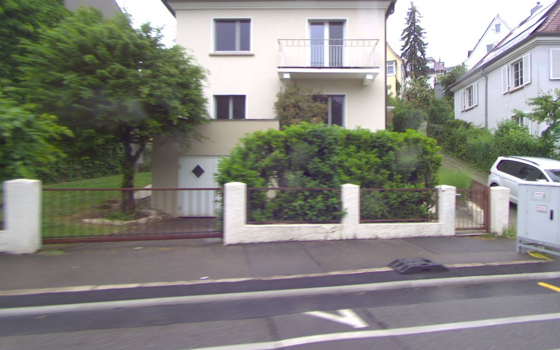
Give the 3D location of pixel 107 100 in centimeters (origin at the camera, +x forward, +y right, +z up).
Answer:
(934, -454, 189)

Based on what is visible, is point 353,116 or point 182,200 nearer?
point 182,200

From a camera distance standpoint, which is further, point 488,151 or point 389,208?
point 488,151

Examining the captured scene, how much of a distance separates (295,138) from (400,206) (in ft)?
9.23

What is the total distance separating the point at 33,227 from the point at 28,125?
1.89m

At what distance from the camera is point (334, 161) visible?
24.6 ft

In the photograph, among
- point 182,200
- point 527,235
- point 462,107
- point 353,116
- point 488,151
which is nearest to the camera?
point 527,235

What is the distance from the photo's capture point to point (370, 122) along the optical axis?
13.6 m

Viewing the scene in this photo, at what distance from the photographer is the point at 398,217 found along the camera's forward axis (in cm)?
754

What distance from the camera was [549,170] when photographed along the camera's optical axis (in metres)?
9.76

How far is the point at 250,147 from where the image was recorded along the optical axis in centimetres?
698

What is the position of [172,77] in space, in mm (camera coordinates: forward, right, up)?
(9665, -2982, 2613)

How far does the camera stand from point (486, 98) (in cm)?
2171

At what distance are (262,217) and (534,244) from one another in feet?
17.5

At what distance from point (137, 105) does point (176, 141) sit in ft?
10.6

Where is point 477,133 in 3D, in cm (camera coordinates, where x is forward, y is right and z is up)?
(1713, 1028, 207)

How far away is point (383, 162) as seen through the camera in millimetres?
7801

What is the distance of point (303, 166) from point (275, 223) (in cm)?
146

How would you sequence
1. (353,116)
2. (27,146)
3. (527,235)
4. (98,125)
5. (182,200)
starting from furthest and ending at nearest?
(353,116)
(182,200)
(98,125)
(27,146)
(527,235)

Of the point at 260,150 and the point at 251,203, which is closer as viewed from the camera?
the point at 251,203

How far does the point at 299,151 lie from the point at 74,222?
20.0ft

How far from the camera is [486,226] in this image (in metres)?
7.91

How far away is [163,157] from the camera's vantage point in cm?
1222
